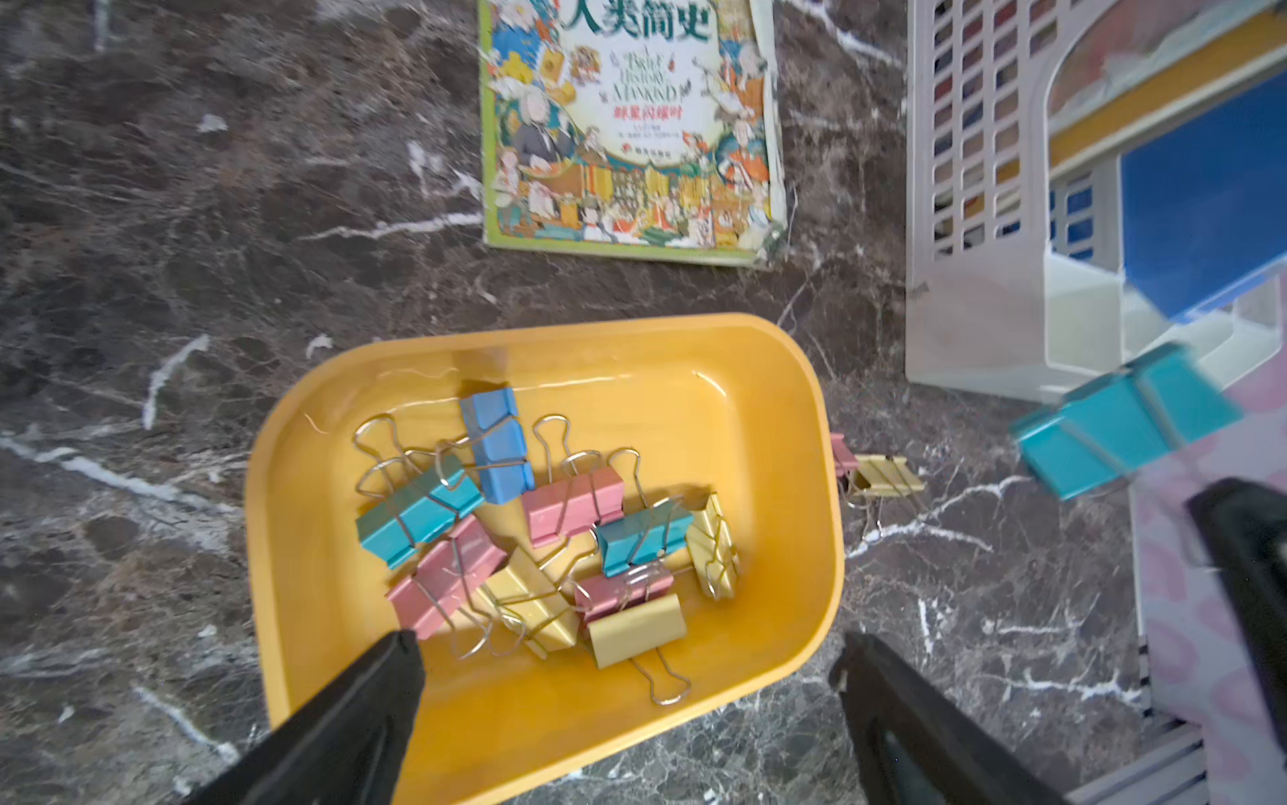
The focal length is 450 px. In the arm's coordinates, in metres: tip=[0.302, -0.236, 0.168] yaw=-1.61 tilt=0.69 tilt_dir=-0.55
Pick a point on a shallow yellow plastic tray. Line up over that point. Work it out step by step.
Shallow yellow plastic tray: at (699, 390)
Where the gripper would land: (520, 539)
Gap right in the image ≈ 0.104 m
Gap up in the image ≈ 0.077 m
Image right, in the arm's axes = (cos(yaw), sin(yaw)) = (cos(-1.61), sin(-1.61)) = (-0.039, -0.999)
Image up, in the arm's axes = (-sin(yaw), cos(yaw)) = (0.999, -0.039)
Move = gap right * image right + gap up * image up = 0.104 * (-0.039, -0.999) + 0.077 * (0.999, -0.039) = (0.073, -0.107) m
Goal = tip + move = (0.302, -0.236) + (0.073, -0.107) = (0.375, -0.343) m
Distance to move = sqrt(0.073^2 + (-0.107)^2) = 0.130 m
Lined up before moving (within 0.02 m)? 0.130 >= 0.02, so no
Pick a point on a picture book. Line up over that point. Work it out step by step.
Picture book: at (632, 160)
Where the gripper would land: (520, 539)
Gap right in the image ≈ 0.057 m
Gap up in the image ≈ 0.201 m
Image right, in the arm's axes = (cos(yaw), sin(yaw)) = (cos(-1.61), sin(-1.61)) = (-0.039, -0.999)
Image up, in the arm's axes = (-sin(yaw), cos(yaw)) = (0.999, -0.039)
Move = gap right * image right + gap up * image up = 0.057 * (-0.039, -0.999) + 0.201 * (0.999, -0.039) = (0.199, -0.065) m
Goal = tip + move = (0.302, -0.236) + (0.199, -0.065) = (0.501, -0.301) m
Distance to move = sqrt(0.199^2 + (-0.065)^2) = 0.209 m
Lined up before moving (within 0.02 m)? 0.209 >= 0.02, so no
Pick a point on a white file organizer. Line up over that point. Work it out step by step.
White file organizer: at (1025, 320)
Where the gripper would land: (520, 539)
Gap right in the image ≈ 0.282 m
Gap up in the image ≈ 0.114 m
Image right, in the arm's axes = (cos(yaw), sin(yaw)) = (cos(-1.61), sin(-1.61)) = (-0.039, -0.999)
Image up, in the arm's axes = (-sin(yaw), cos(yaw)) = (0.999, -0.039)
Move = gap right * image right + gap up * image up = 0.282 * (-0.039, -0.999) + 0.114 * (0.999, -0.039) = (0.103, -0.286) m
Goal = tip + move = (0.302, -0.236) + (0.103, -0.286) = (0.405, -0.522) m
Distance to move = sqrt(0.103^2 + (-0.286)^2) = 0.304 m
Lined up before moving (within 0.02 m)? 0.304 >= 0.02, so no
